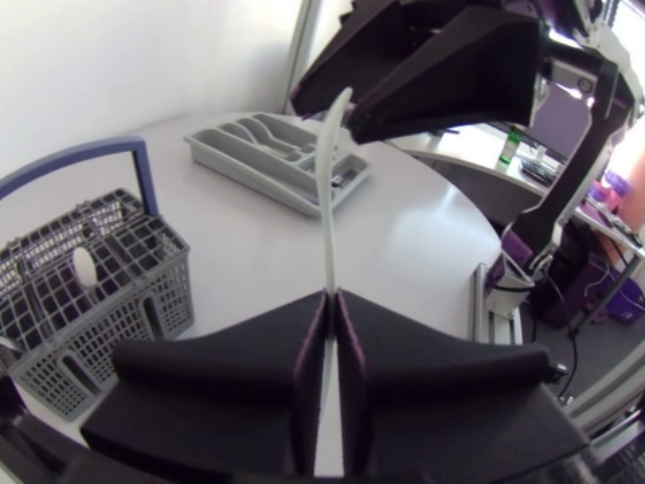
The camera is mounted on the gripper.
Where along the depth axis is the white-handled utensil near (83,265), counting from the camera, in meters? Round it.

It's about 0.19 meters away.

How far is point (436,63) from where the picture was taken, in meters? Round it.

Roughly 0.08 meters.

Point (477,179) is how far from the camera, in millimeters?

The depth is 1954 millimeters.

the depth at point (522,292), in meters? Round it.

0.38 meters, roughly.

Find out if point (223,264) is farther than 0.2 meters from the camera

yes

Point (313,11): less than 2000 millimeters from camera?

yes

